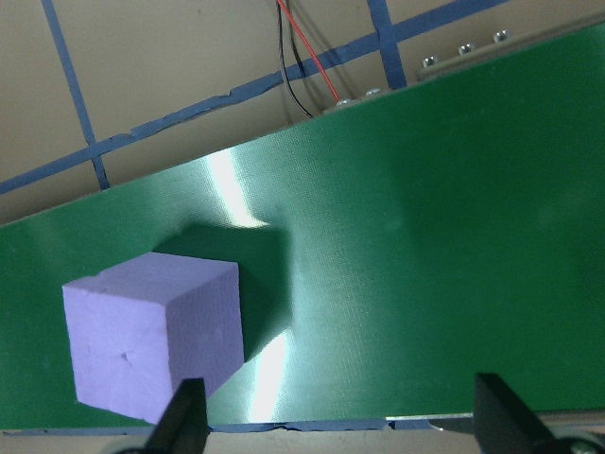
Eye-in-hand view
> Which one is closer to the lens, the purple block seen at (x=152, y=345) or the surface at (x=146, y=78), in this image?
The purple block seen at (x=152, y=345) is in front.
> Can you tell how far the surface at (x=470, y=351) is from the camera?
0.196 m from the camera.
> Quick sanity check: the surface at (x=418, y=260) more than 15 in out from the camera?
No
